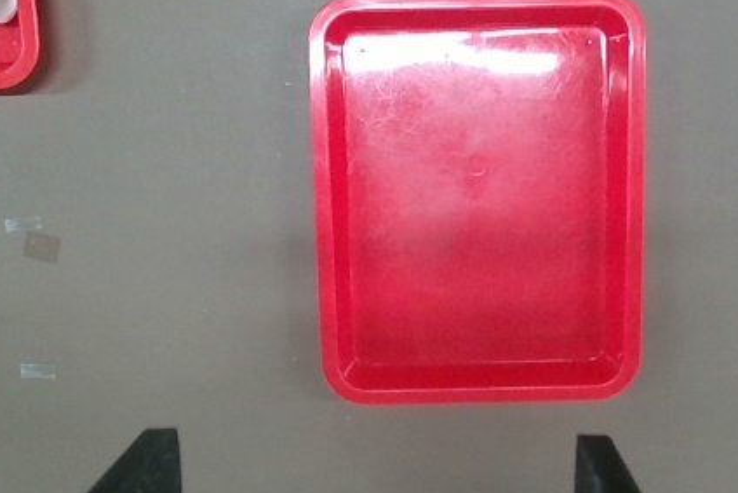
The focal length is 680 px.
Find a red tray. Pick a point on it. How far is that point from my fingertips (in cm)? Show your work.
Where the fingertips would meet: at (384, 448), depth ≈ 16.4 cm
Red tray: at (481, 117), depth ≈ 56.0 cm
Forward = object depth - fingertip depth = 56.0 - 16.4 = 39.6 cm
Right of the fingertips ≈ 5.4 cm
Down from the fingertips ≈ -13.1 cm
Total distance = √(forward² + right² + down²) = √(39.6² + 5.4² + (-13.1)²) = 42.1 cm
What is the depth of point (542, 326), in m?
0.58
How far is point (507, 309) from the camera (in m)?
0.58
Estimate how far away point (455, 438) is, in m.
0.60
